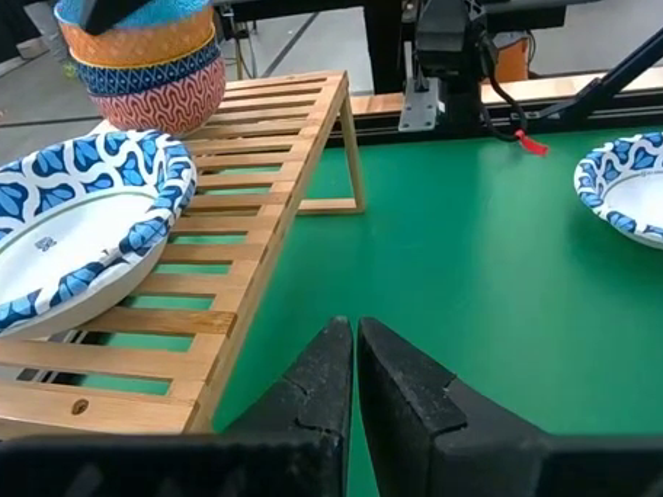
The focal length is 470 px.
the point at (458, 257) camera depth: 498 mm
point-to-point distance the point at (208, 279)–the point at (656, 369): 341 mm
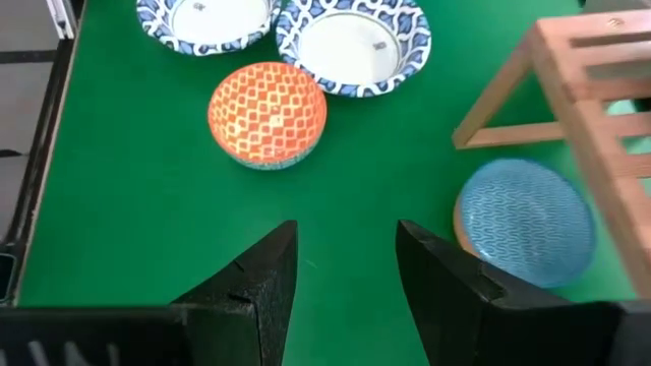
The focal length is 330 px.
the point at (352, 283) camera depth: 330 mm
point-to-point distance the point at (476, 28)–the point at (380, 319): 408 mm
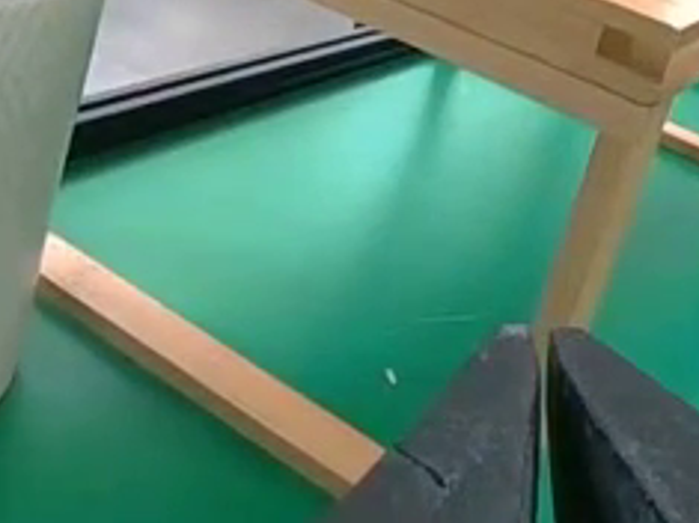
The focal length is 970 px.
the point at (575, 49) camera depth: 201 mm
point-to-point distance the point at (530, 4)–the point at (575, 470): 139 mm
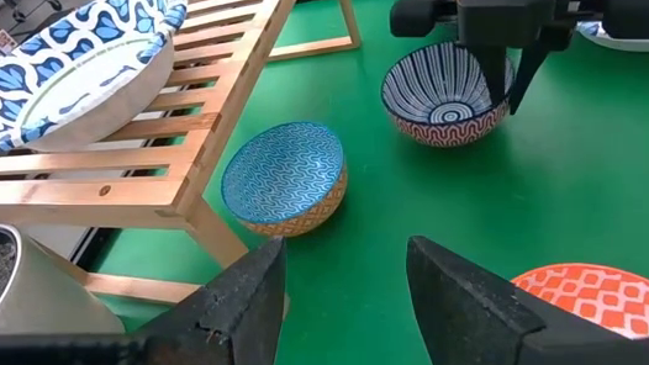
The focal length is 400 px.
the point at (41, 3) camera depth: 4267 mm
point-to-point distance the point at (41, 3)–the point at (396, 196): 5420 mm
